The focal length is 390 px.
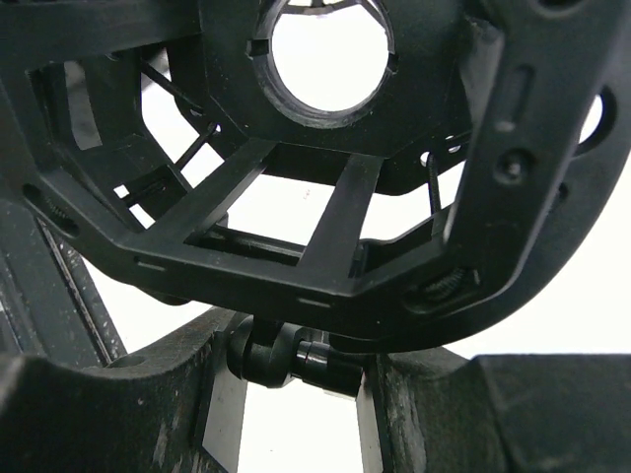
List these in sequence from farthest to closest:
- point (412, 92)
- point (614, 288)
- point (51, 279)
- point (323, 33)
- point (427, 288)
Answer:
1. point (323, 33)
2. point (51, 279)
3. point (614, 288)
4. point (412, 92)
5. point (427, 288)

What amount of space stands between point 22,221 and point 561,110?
504 millimetres

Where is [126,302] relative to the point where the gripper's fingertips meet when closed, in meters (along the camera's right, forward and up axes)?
(-0.183, 0.231, -0.043)

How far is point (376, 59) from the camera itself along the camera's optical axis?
1.450ft

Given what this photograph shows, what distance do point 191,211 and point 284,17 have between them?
1.504 feet

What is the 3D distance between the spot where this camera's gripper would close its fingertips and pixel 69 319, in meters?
0.342

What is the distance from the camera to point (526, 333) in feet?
1.186

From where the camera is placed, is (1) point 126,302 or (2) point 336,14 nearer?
(1) point 126,302

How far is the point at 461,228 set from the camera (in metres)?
0.052

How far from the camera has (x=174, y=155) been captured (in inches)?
16.61

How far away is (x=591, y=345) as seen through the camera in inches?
14.05

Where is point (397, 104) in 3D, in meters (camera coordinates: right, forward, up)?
(0.020, 0.095, 0.033)

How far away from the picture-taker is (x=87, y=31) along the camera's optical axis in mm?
79

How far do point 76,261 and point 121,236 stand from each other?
0.389 m

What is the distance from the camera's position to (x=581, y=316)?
0.364 m

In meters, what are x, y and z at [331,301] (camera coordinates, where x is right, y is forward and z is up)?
(0.002, 0.067, -0.011)

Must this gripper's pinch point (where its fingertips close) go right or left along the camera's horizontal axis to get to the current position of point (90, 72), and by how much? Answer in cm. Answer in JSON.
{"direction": "left", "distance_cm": 5.5}

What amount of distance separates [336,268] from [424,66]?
5.3cm

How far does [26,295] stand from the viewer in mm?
389

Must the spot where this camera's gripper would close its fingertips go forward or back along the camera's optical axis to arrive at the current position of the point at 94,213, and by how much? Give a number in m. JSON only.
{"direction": "back", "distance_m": 0.073}

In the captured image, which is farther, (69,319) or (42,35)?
(69,319)

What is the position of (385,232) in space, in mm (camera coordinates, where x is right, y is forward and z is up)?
(68, 391, 7)

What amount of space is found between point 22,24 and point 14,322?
0.419m

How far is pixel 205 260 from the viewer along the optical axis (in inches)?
2.76

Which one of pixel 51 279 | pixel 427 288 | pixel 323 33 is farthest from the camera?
pixel 323 33

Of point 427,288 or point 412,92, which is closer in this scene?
point 427,288

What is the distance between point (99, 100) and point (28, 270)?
38.5cm
